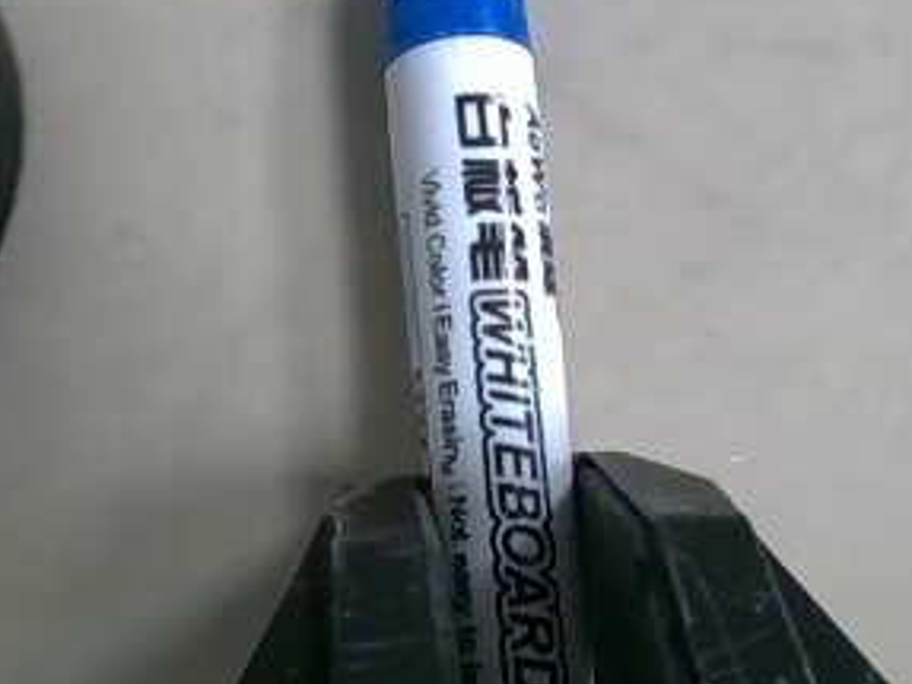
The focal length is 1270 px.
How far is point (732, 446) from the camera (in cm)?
11.7
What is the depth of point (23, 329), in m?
0.12
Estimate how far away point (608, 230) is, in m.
0.12
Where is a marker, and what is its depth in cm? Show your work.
Pixel: (462, 77)
Edges: (422, 439), (568, 423)
Apparent size = √((568 − 422)² + (439 − 423)²) = 147 px
True size ≈ 1.2 cm
Distance = focal length × true size ÷ apparent size = 1270 × 1.2 ÷ 147 = 10.4 cm
